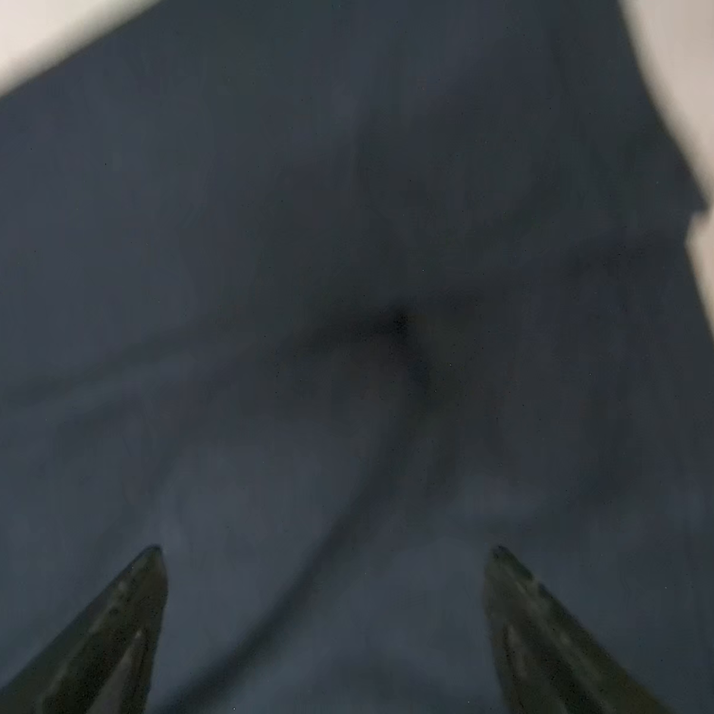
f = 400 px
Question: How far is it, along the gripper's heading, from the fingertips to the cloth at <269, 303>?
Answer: ~0.092 m

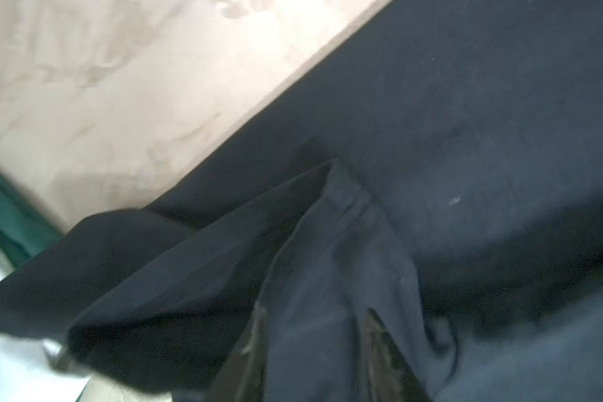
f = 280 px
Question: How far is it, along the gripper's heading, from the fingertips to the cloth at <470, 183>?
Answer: ~0.050 m

